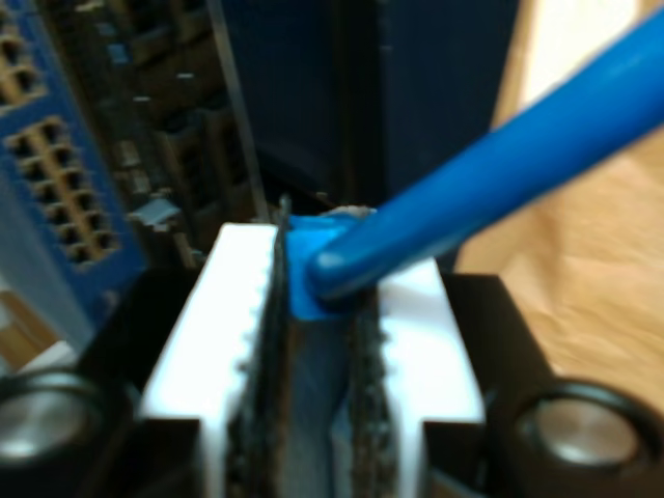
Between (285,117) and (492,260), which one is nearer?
(492,260)

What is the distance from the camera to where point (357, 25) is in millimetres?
435

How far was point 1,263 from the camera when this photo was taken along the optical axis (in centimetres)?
46.1

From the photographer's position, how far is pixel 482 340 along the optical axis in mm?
81

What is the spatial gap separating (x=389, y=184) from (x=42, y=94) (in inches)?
12.34

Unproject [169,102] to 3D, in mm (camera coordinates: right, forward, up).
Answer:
(-88, 330, 75)

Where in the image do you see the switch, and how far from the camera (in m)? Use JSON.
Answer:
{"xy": [52, 176], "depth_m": 0.311}

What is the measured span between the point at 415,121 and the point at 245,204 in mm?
163

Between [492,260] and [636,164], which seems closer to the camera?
[636,164]

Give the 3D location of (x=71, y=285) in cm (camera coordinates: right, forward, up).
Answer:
(-14.6, 34.5, -2.1)

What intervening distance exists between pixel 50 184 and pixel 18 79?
0.176 ft

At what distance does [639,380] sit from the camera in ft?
1.265

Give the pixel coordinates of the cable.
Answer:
(488, 156)

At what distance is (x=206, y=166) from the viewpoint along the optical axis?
36.4cm

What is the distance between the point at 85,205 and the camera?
0.330 metres

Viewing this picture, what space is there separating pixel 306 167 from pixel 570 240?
292mm

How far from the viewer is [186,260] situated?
1.238 ft

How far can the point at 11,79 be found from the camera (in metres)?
0.278

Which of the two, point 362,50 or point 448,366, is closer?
point 448,366
